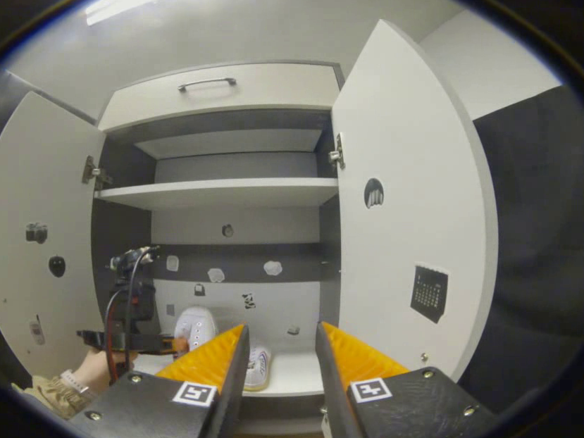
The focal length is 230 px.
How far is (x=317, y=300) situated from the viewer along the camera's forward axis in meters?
0.580

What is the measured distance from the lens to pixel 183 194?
38.1 centimetres

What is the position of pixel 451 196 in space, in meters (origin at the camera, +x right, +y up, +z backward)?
(0.099, 0.018, -0.115)

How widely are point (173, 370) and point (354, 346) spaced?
0.096 metres

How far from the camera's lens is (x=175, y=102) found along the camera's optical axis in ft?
1.090

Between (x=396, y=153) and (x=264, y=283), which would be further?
(x=264, y=283)

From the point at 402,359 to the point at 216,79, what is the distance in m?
0.530

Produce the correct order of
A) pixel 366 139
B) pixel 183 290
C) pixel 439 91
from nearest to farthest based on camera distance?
pixel 439 91 → pixel 366 139 → pixel 183 290

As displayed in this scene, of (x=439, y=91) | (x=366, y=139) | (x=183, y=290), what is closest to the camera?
(x=439, y=91)

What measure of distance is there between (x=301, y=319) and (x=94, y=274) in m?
0.534

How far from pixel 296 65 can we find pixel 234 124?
0.197 metres

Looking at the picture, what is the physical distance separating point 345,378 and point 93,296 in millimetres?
462

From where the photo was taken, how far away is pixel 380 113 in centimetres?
19.6

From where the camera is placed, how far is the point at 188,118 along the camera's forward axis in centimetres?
35.7

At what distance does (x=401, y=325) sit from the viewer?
15.3 cm

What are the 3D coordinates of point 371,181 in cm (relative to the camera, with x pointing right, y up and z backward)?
(8.7, 4.7, -23.2)

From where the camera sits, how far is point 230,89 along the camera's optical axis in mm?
345

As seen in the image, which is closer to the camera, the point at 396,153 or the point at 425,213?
the point at 425,213

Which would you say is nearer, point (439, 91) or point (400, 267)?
point (439, 91)

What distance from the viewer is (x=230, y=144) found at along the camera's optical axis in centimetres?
52.9

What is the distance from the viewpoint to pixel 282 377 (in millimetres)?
373

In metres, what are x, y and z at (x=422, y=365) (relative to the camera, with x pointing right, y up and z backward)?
(0.098, -0.118, -0.110)

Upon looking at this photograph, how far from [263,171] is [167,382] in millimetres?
591
